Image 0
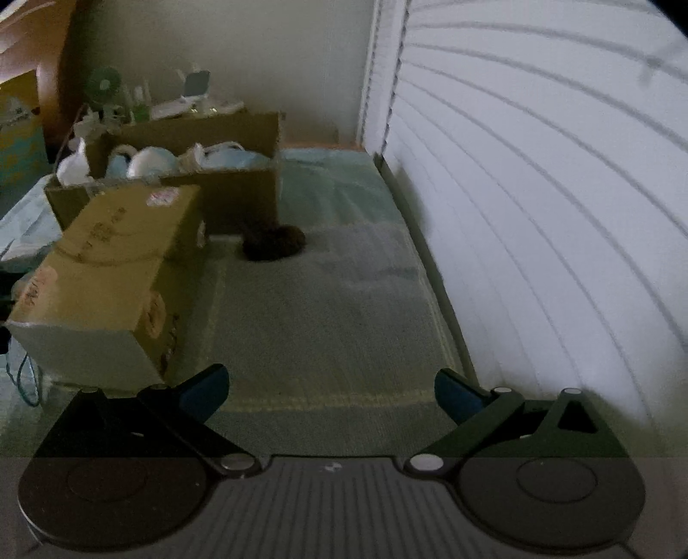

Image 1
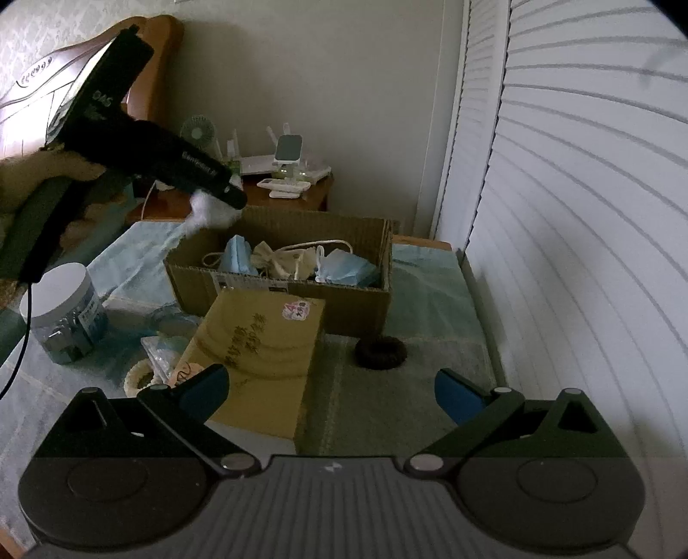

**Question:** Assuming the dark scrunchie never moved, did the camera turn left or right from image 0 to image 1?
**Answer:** Left.

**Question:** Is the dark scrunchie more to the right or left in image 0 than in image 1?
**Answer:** Left.

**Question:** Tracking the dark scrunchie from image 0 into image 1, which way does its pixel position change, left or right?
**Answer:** Right.

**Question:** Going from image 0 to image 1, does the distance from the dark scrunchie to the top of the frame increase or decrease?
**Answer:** Increase.

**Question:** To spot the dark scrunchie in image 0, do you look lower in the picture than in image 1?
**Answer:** No.

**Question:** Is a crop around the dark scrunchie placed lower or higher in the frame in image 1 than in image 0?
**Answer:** Lower.

